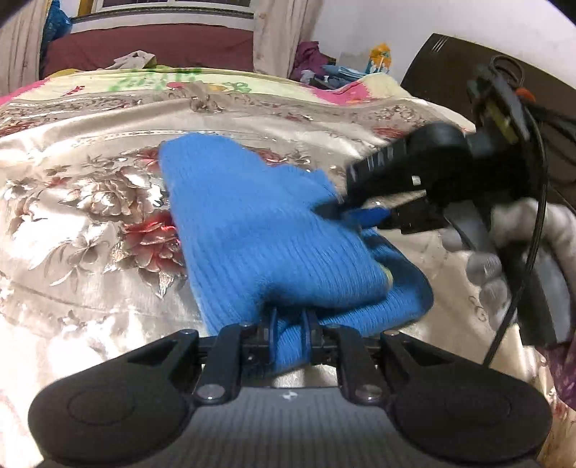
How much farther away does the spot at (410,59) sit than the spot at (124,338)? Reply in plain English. Close to 1.08 m.
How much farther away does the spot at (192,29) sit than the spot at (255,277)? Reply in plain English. Close to 1.15 m.
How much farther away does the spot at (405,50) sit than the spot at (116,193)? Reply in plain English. Close to 0.99 m.
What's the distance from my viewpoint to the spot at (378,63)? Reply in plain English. 1.38 m from the camera.
